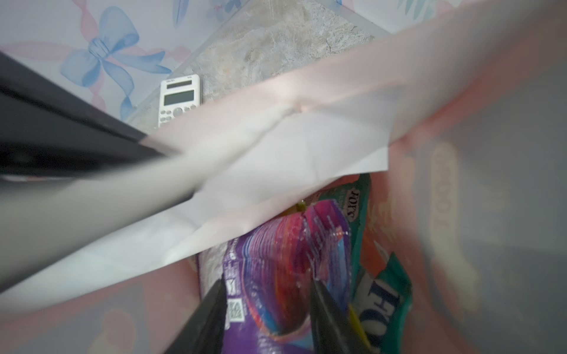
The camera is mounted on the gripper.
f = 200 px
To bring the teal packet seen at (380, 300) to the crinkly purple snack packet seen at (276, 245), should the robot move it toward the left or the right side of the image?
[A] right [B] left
B
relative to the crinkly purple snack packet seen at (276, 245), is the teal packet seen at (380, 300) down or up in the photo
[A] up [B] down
B
